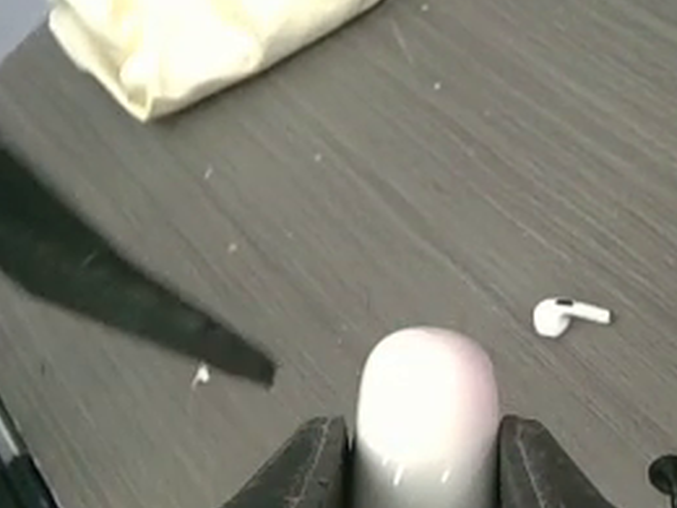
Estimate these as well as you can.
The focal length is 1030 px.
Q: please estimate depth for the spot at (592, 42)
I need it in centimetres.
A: 49.7 cm
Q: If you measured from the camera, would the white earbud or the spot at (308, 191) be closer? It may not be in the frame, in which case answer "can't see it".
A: The white earbud
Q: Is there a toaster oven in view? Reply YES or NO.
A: NO
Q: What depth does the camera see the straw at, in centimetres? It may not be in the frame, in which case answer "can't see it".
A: can't see it
